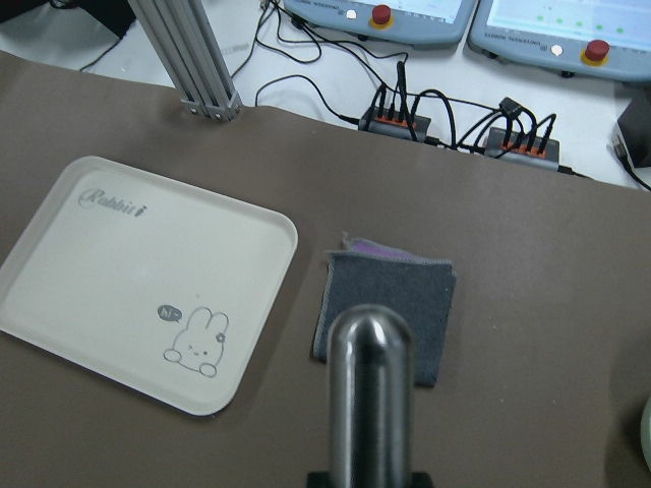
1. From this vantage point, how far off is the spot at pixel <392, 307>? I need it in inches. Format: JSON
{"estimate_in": 18.4}
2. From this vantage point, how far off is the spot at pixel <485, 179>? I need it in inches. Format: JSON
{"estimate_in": 20.6}
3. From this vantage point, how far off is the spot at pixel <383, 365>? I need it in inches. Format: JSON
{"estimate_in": 4.2}
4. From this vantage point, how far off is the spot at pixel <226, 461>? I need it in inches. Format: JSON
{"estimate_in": 17.1}
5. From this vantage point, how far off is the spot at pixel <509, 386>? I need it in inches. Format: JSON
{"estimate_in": 17.2}
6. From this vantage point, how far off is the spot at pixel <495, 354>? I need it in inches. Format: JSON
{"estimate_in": 17.7}
